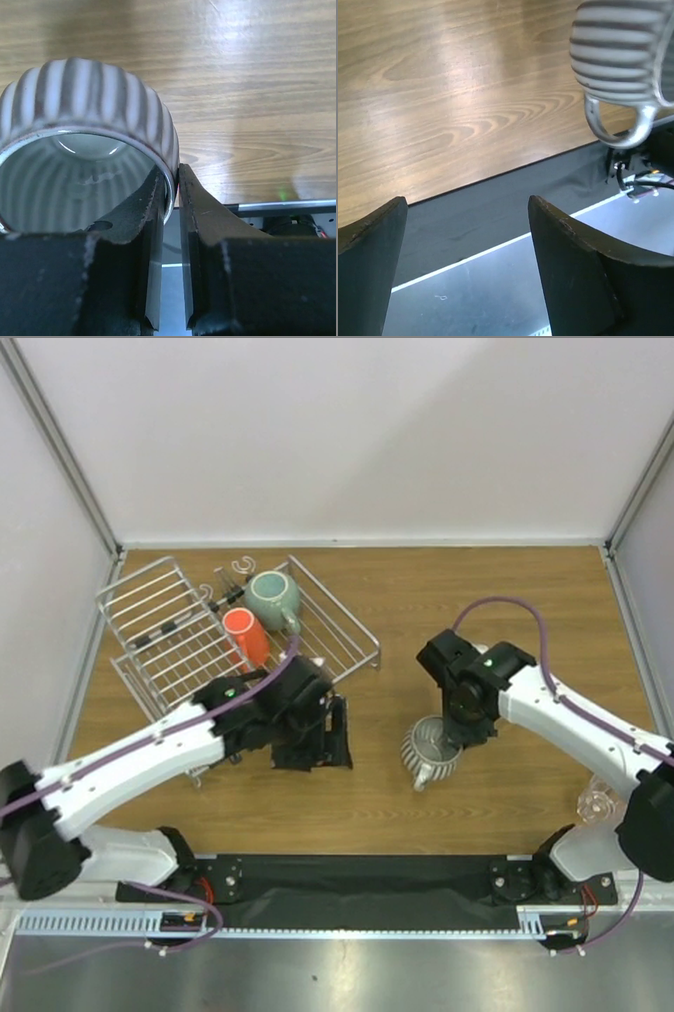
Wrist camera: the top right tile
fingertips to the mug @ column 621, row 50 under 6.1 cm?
No
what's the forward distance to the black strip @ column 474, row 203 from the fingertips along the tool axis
Around 10.6 cm
